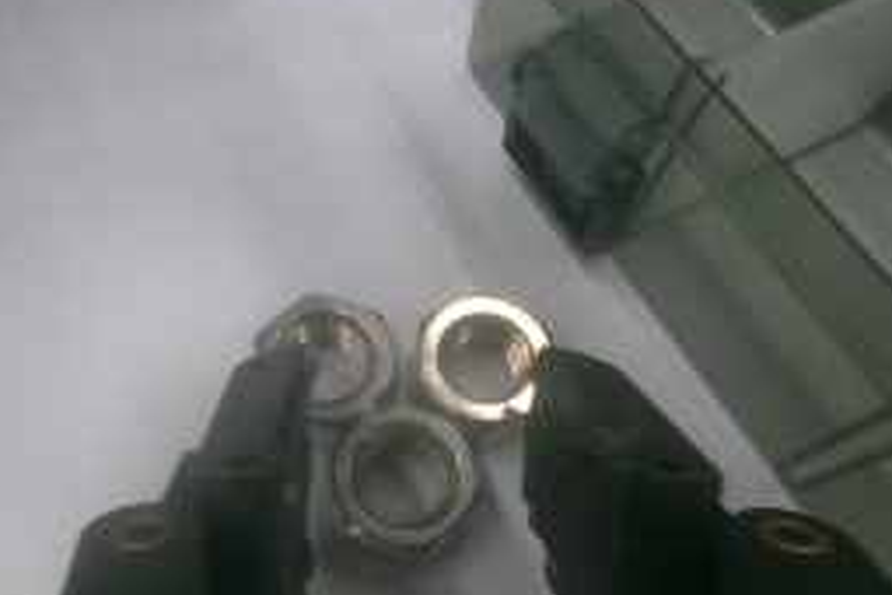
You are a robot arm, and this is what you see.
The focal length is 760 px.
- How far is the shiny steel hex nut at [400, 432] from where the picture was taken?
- 11.2 cm
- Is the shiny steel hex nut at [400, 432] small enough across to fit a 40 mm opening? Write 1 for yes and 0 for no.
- 1
